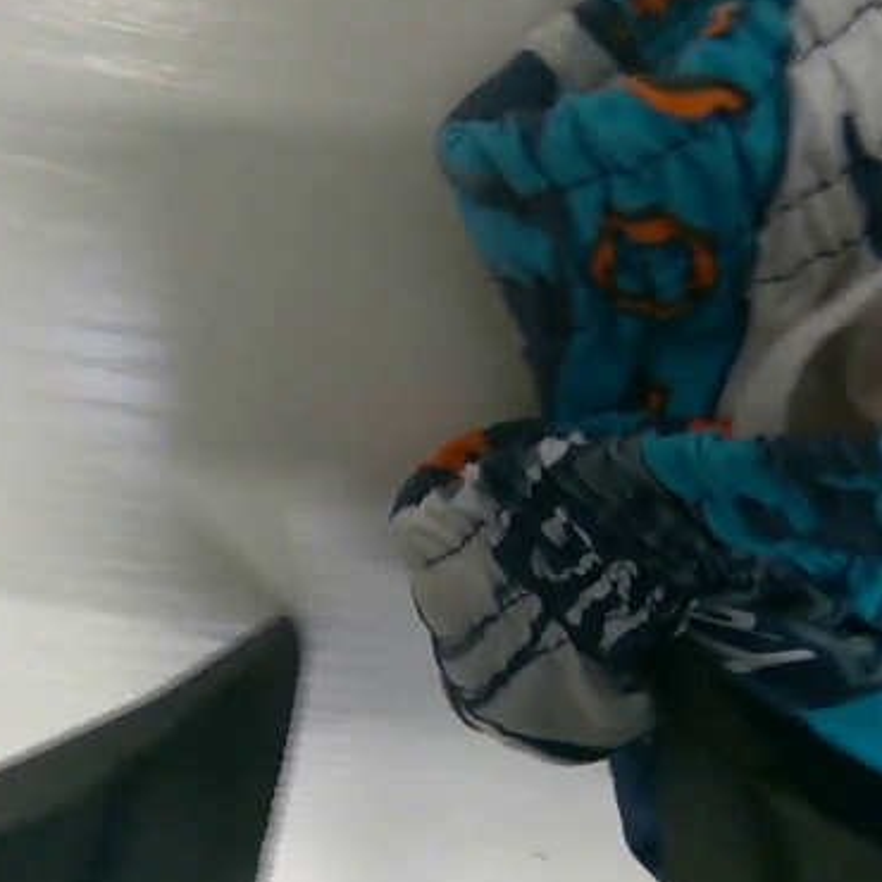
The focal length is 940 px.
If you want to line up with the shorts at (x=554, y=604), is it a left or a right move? Right
